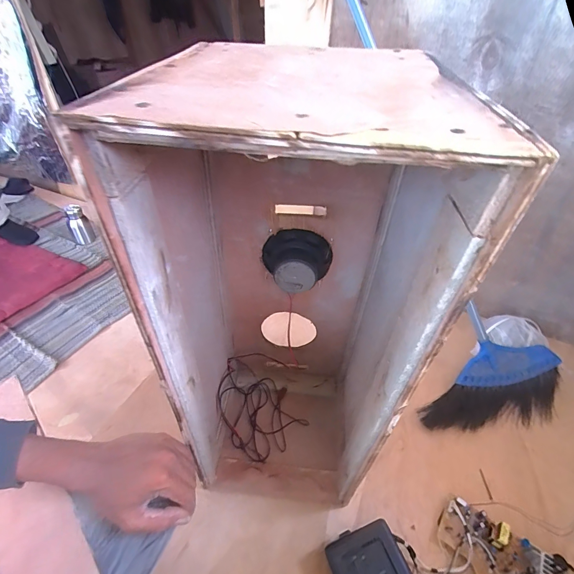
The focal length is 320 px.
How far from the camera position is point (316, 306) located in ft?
2.016

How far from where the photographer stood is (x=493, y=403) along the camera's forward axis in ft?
2.372

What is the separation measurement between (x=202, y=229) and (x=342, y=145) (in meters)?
0.290

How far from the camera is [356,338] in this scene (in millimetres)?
607

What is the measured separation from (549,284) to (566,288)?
1.36 inches

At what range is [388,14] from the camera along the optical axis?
63.0 cm

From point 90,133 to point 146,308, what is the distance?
0.149 m

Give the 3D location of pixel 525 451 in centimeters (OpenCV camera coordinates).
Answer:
(48.1, 33.2, 65.4)

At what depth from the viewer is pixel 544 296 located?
32.12 inches

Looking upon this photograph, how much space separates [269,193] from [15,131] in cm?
145.4

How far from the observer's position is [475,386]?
740 millimetres

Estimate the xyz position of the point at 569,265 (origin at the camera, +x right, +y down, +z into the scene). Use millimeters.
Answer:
(640, -49, 737)

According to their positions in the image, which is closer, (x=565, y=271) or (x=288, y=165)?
(x=288, y=165)

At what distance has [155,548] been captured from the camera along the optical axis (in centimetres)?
41.3

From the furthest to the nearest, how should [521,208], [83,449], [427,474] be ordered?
[427,474], [83,449], [521,208]

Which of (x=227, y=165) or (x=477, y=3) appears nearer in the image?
(x=227, y=165)

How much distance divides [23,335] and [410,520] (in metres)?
0.990

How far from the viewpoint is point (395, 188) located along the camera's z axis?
1.360ft

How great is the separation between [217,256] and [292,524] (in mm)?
477

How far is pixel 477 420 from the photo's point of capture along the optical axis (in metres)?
0.704

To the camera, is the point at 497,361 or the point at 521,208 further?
the point at 497,361

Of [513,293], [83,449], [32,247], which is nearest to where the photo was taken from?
[83,449]

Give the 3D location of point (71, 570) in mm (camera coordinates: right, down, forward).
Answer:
(-235, 309, 354)
